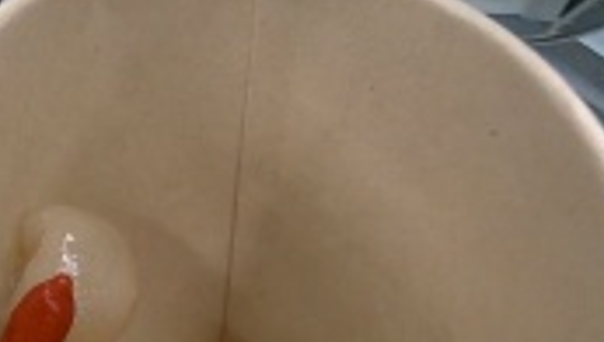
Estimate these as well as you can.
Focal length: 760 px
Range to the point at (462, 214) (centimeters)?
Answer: approximately 11.2 cm
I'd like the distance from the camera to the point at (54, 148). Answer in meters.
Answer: approximately 0.111 m
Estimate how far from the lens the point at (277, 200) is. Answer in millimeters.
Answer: approximately 153 mm
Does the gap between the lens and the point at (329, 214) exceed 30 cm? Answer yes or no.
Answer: no
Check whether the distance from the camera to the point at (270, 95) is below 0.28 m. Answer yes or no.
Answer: yes
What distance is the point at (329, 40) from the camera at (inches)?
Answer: approximately 4.6 in
